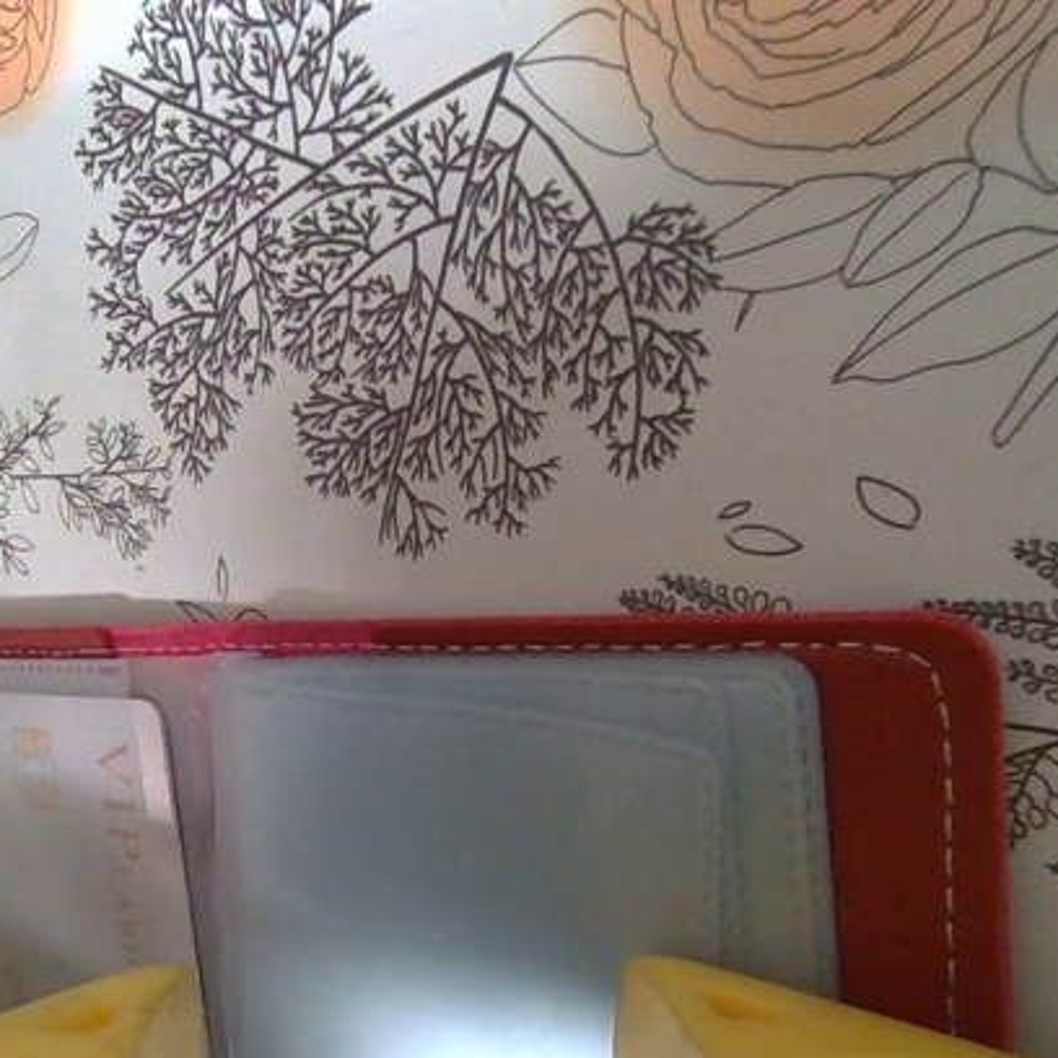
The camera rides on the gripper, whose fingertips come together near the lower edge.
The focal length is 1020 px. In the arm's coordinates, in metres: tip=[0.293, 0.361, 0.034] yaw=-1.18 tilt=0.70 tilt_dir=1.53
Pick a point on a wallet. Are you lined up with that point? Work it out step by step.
Wallet: at (411, 831)
Going straight down, the gripper lands at: (493, 948)
Gap right in the image ~ -0.010 m
Gap up in the image ~ 0.010 m
Image right, in the arm's axes = (cos(yaw), sin(yaw)) = (cos(-1.18), sin(-1.18)) = (0.381, -0.925)
Image up, in the arm's axes = (-sin(yaw), cos(yaw)) = (0.925, 0.381)
Move = gap right * image right + gap up * image up = -0.010 * (0.381, -0.925) + 0.010 * (0.925, 0.381) = (0.005, 0.013) m
Goal = tip + move = (0.293, 0.361) + (0.005, 0.013) = (0.298, 0.374) m
Length of the move = sqrt(0.005**2 + 0.013**2) = 0.014 m
Lined up (within 0.02 m)? 0.014 < 0.02, so yes
